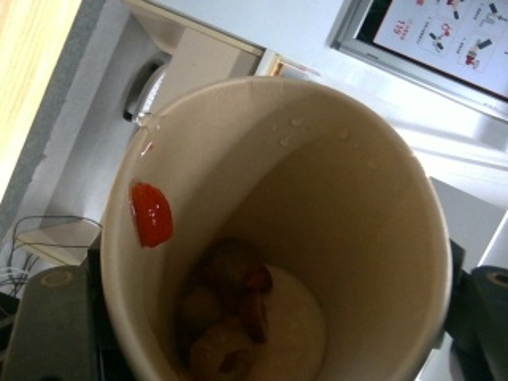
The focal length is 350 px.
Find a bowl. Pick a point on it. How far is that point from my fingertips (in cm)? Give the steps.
Where the fingertips would meet: pixel (256, 210), depth ≈ 11.2 cm
Bowl: pixel (283, 170), depth ≈ 13.0 cm
Ahead = object depth − fingertip depth = 13.0 − 11.2 = 1.8 cm
Right of the fingertips ≈ 1.1 cm
Down from the fingertips ≈ -1.4 cm
Total distance = √(ahead² + right² + down²) = √(1.8² + 1.1² + (-1.4)²) = 2.5 cm
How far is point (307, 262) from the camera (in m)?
0.15
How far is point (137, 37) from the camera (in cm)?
171.0
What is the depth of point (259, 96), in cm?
10.0
